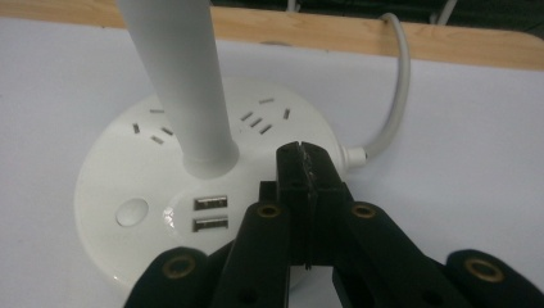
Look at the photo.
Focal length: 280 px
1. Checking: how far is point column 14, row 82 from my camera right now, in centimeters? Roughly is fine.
Its depth is about 21 centimeters.
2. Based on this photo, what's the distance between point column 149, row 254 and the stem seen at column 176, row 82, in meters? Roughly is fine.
My estimate is 0.06 meters.
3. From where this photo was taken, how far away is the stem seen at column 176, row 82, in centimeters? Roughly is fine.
About 8 centimeters.
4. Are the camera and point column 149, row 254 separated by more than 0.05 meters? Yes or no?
yes
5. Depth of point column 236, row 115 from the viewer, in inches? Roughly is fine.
Its depth is about 5 inches.
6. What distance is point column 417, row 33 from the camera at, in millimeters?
Somewhere near 279 millimeters.
